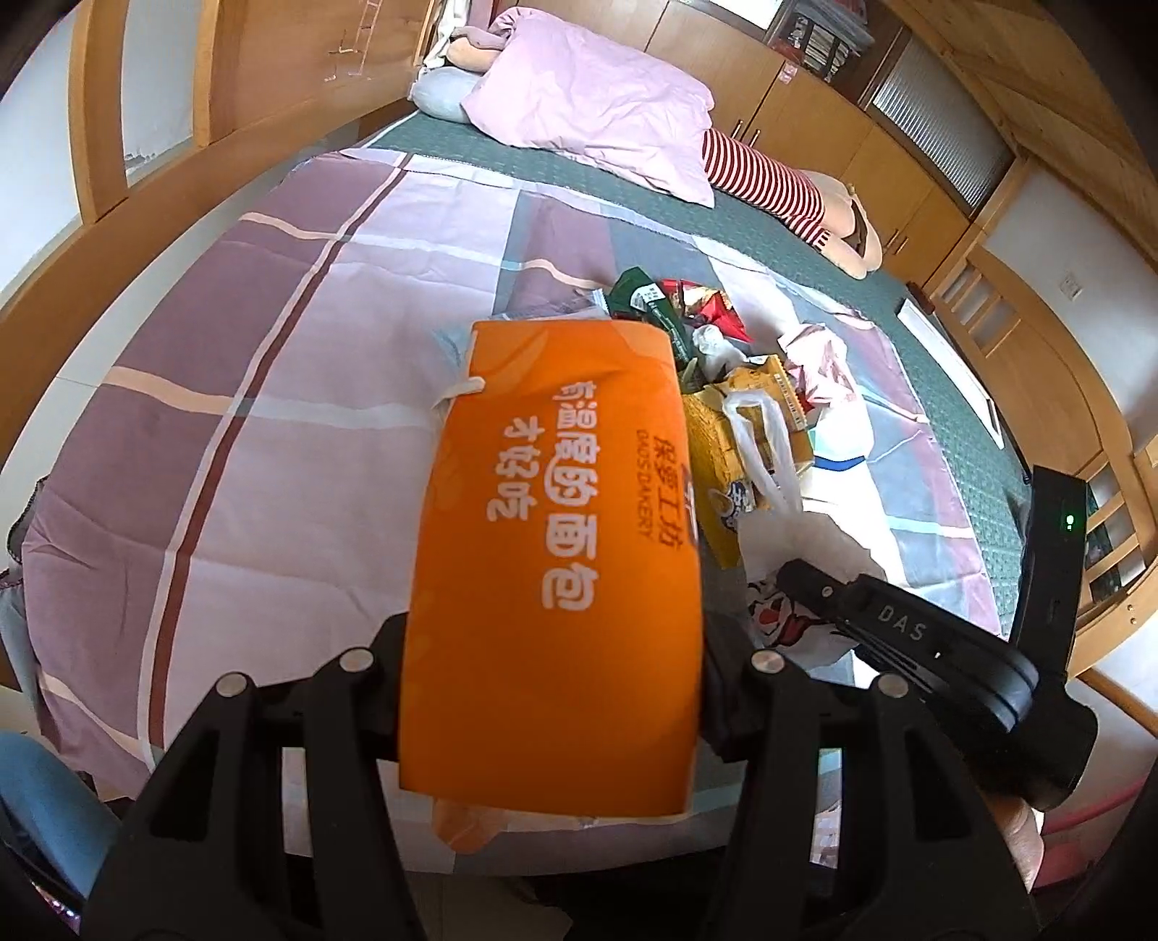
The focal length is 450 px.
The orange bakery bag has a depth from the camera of 3.3 inches.
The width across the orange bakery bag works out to 2.3 inches.
